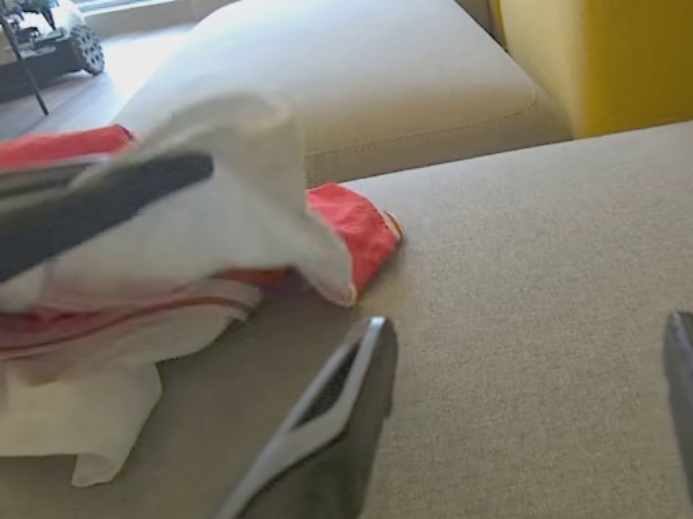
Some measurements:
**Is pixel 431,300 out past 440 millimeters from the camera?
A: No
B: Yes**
A

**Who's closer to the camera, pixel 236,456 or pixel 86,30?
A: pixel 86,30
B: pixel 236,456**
B

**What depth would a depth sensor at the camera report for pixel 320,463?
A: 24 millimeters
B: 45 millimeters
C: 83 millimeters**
C

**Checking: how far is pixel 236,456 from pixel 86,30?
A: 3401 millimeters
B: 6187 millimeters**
A

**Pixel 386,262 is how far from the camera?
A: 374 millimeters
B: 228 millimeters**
A

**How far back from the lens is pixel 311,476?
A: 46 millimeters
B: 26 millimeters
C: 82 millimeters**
C

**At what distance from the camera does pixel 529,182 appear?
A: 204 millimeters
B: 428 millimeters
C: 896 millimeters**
B

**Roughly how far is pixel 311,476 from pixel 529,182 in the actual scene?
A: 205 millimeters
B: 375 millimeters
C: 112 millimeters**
B

